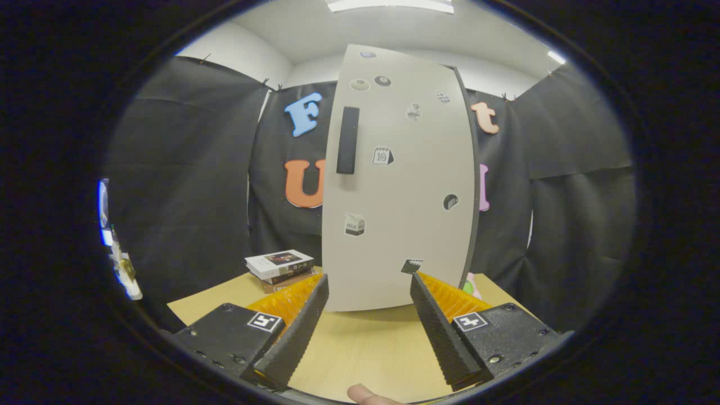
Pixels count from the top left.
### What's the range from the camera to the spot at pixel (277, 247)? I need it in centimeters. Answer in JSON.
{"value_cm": 99.2}

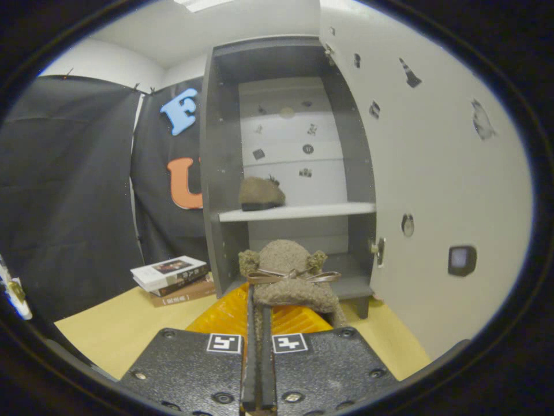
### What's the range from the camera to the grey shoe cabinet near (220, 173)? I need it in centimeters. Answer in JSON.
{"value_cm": 43.2}

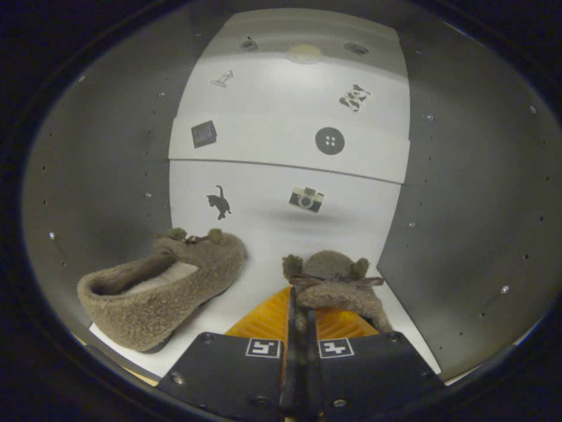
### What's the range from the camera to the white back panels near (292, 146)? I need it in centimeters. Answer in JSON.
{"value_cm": 21.6}

